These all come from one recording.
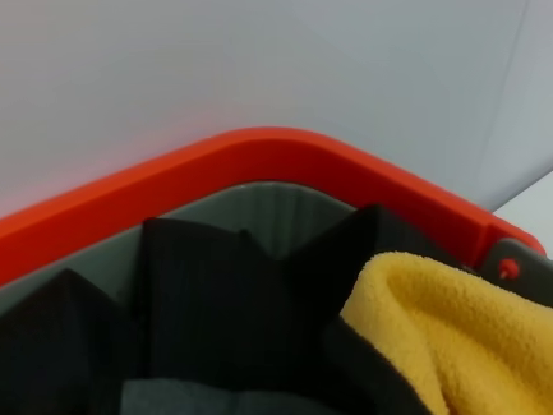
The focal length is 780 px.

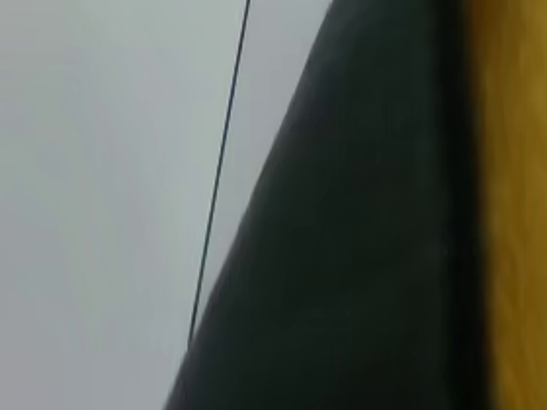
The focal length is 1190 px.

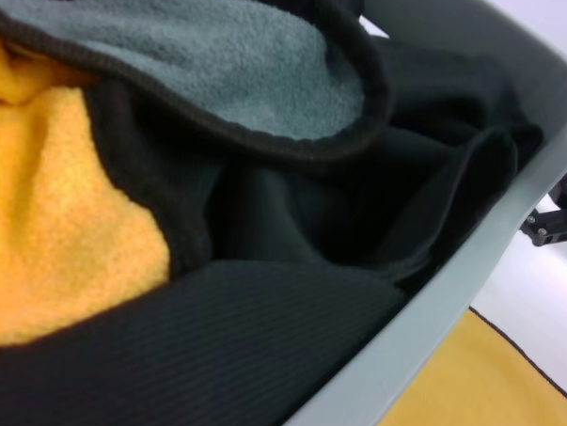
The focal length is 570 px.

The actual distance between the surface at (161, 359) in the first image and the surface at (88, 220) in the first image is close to 6cm.
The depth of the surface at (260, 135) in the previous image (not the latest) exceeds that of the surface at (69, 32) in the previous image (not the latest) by 20cm.
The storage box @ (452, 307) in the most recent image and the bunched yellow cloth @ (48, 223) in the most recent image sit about 9cm from each other.
